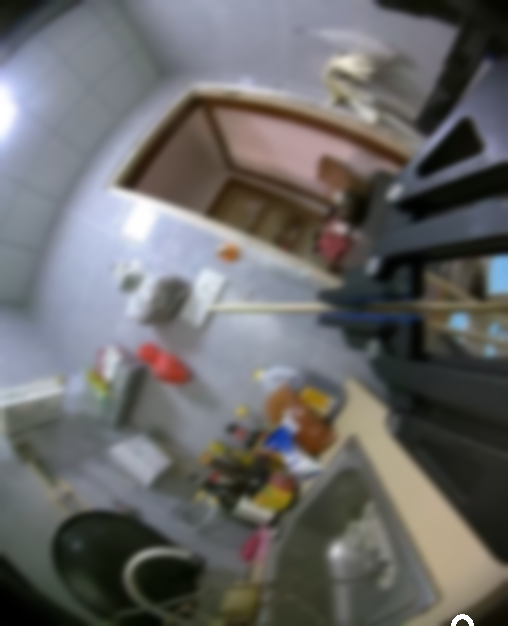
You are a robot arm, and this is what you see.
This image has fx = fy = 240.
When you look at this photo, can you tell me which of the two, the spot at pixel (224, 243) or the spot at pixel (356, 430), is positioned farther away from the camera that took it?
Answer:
the spot at pixel (224, 243)
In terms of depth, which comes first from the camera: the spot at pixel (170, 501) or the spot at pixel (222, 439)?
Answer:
the spot at pixel (170, 501)
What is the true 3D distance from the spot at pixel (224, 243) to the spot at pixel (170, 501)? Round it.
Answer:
0.81 meters
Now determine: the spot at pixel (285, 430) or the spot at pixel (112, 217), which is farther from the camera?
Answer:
the spot at pixel (112, 217)
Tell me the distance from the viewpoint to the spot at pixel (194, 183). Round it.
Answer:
1.97 meters
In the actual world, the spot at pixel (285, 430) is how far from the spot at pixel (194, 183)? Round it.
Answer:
2.19 meters
